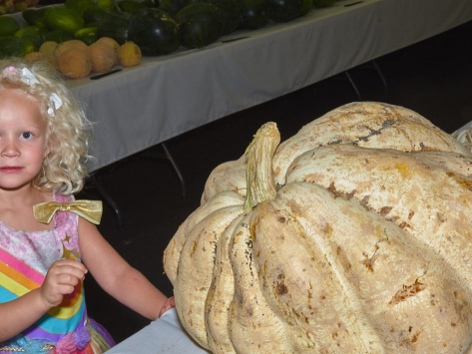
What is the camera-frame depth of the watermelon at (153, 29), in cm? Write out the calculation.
Opposite edges: (127, 32), (179, 32)
True span across the view ≈ 28.7 cm
Span in the image = 179 - 127 = 52 px
Focal length ≈ 620 px
Distance from the camera = focal length × true span / span in the image = 620 × 28.7 / 52 = 342.2 cm
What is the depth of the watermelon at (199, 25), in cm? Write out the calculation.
Opposite edges: (174, 18), (223, 18)
True span across the view ≈ 27.9 cm
Span in the image = 223 - 174 = 49 px
Distance from the camera = focal length × true span / span in the image = 620 × 27.9 / 49 = 353.0 cm
